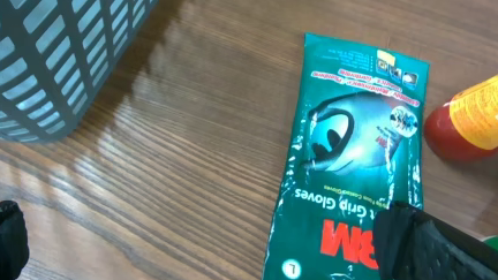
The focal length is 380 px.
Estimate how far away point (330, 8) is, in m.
0.46
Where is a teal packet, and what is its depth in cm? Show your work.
Location: (352, 167)
Opposite edges: (286, 164), (420, 188)
Span in pixels = sqrt((420 - 286)^2 + (188 - 164)^2) = 136 px
True span ≈ 12.9 cm
Depth = focal length * true span / span in pixels = 380 * 12.9 / 136 = 36.0 cm
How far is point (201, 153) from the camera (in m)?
0.37
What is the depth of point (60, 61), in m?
0.25
